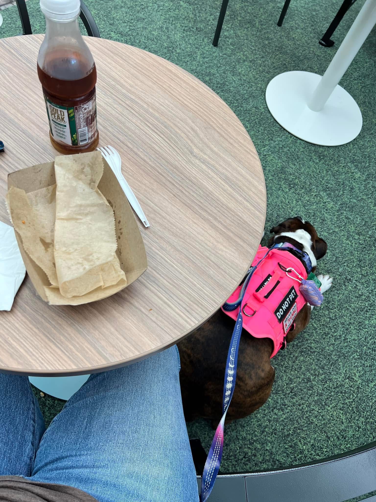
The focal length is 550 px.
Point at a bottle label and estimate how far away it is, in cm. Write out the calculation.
Position in the image: (72, 122)
Edges: (48, 118), (96, 125)
Span in the image = √((96 − 48)² + (125 − 118)²) = 49 px
Actual span ≈ 7.6 cm
Depth = focal length × actual span / span in the image = 550 × 7.6 / 49 = 85.3 cm
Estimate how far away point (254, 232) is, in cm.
94.1
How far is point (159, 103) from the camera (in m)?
1.04
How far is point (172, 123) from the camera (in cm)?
102.0
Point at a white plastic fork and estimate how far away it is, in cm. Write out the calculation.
Position in the image: (122, 180)
Edges: (106, 147), (147, 226)
Span in the image = √((147 − 106)² + (226 − 147)²) = 89 px
Actual span ≈ 15.1 cm
Depth = focal length × actual span / span in the image = 550 × 15.1 / 89 = 93.3 cm
